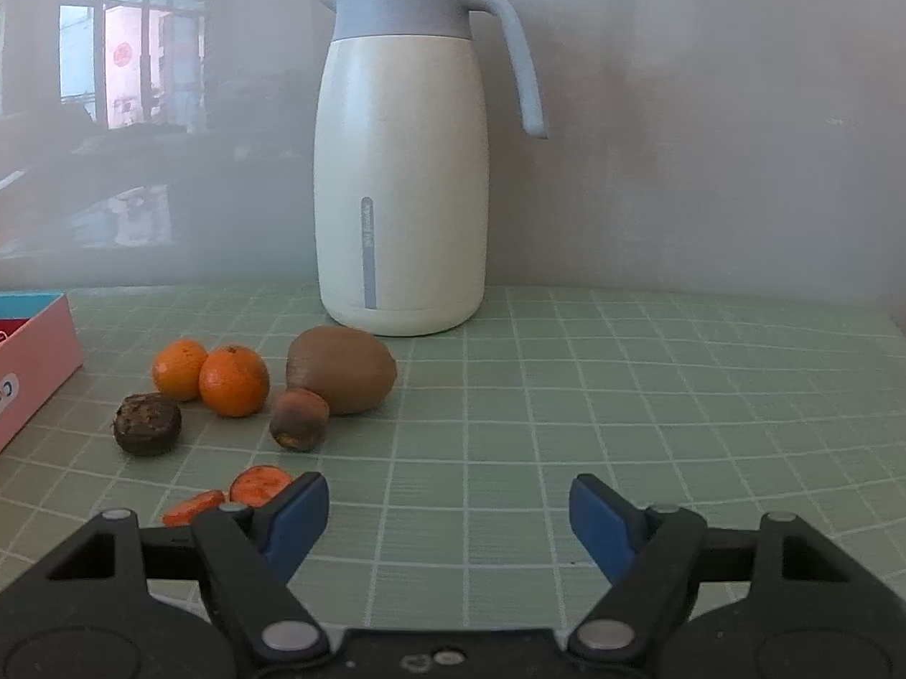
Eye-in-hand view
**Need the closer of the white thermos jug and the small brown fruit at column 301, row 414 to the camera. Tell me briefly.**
That would be the small brown fruit.

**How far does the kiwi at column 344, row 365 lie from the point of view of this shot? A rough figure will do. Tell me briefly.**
Roughly 283 millimetres.

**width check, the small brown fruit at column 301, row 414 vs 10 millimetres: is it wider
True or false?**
True

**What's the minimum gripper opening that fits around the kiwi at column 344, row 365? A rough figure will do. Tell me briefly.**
Just about 61 millimetres.

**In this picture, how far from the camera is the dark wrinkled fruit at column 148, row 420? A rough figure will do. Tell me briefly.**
Roughly 254 millimetres from the viewpoint.

